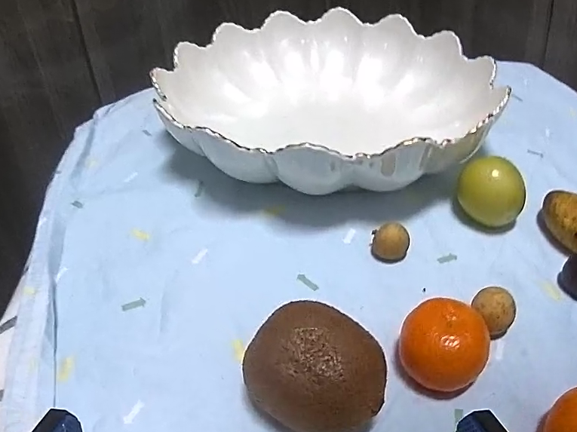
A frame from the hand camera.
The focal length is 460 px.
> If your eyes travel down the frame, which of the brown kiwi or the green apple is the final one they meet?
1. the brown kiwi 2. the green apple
1
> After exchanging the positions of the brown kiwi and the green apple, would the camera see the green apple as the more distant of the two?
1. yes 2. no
2
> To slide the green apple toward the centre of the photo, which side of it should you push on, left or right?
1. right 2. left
1
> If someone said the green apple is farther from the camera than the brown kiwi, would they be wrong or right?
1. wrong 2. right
2
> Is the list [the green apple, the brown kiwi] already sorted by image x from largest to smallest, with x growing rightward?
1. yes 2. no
1
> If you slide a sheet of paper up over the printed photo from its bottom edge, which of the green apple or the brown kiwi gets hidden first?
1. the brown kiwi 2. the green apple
1
